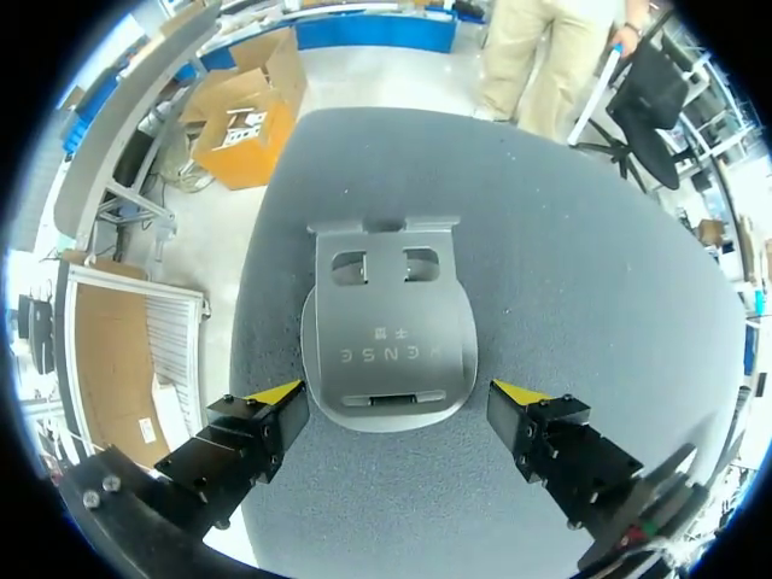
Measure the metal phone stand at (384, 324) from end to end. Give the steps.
Real span ≈ 8.6 cm
Opposite edges: (302, 329), (474, 320)
Span in the image = √((474 - 302)² + (329 - 320)²) = 172 px
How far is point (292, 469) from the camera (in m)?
0.112
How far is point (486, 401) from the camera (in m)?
0.120
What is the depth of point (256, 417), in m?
0.065
